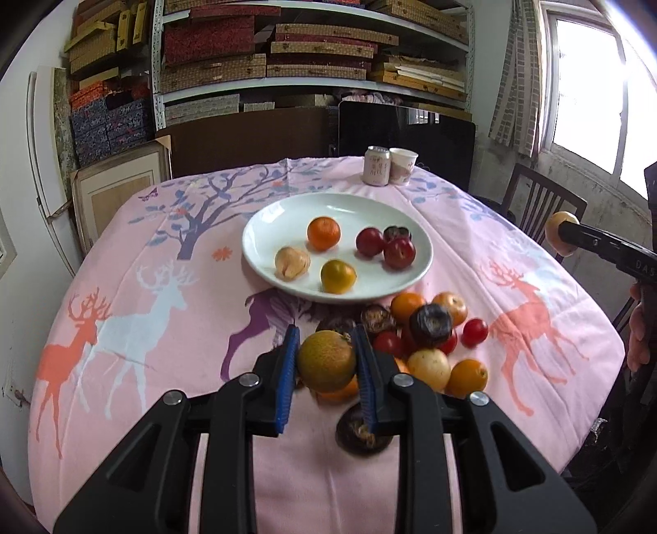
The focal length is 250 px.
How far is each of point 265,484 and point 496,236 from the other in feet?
1.69

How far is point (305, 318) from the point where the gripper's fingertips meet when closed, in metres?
0.14

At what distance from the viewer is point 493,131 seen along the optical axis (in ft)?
3.86

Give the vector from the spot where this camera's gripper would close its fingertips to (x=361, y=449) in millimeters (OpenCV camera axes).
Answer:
(27, 94, 16)

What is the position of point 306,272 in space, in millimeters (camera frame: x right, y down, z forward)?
(-22, 2, 309)

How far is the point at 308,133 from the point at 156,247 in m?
1.08

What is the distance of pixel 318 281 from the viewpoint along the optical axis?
0.30 m

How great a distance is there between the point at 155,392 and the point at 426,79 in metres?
1.73

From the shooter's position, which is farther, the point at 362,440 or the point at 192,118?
the point at 192,118

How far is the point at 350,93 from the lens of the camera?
1.18m

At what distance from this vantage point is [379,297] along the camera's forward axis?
9.57 inches

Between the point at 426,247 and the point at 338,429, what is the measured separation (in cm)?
25.6

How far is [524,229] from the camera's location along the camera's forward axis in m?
0.78

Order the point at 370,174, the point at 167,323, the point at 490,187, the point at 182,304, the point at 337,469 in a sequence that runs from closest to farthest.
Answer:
1. the point at 337,469
2. the point at 167,323
3. the point at 182,304
4. the point at 370,174
5. the point at 490,187

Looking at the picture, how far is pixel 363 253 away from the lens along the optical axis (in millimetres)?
329

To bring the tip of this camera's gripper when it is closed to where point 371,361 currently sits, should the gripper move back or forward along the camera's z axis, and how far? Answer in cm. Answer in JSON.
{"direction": "back", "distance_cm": 4.3}

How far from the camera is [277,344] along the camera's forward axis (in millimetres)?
236

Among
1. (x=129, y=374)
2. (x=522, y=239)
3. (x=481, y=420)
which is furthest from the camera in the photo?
(x=522, y=239)

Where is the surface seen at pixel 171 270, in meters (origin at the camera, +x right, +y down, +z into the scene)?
(-0.215, 0.000, 0.308)

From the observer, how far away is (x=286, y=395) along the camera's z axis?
0.08m

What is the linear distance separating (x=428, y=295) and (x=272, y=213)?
0.848 ft

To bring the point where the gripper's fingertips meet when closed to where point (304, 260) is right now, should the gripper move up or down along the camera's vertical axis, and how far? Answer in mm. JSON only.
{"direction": "up", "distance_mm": 46}

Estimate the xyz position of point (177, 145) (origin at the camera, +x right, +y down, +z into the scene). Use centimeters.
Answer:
(-73.5, -62.2, 99.0)

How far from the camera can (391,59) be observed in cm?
111.4

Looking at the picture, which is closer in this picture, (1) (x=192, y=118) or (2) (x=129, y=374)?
(2) (x=129, y=374)

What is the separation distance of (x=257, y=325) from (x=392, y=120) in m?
1.32
